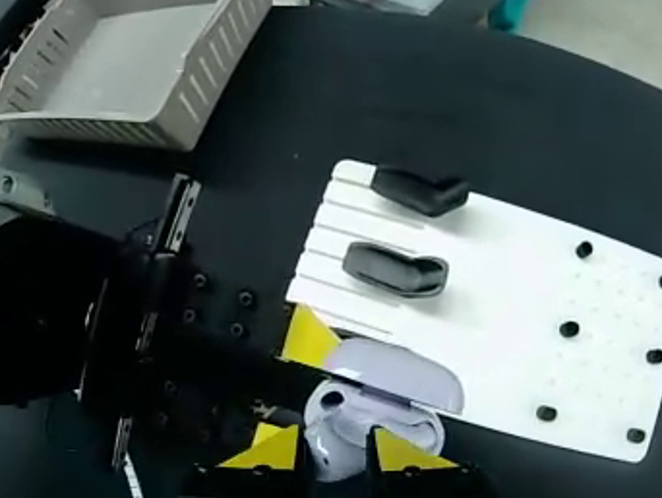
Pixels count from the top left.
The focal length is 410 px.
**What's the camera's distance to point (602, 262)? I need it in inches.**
Point (602, 262) appears at a camera distance of 10.1 inches.

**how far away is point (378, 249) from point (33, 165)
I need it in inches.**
Straight-line distance, point (33, 165) to point (378, 249): 17.9 inches.

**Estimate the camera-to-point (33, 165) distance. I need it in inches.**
Point (33, 165) sits 16.4 inches from the camera.

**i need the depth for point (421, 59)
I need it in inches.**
The camera is separated from point (421, 59) by 13.7 inches.

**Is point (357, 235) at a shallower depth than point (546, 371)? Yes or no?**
no

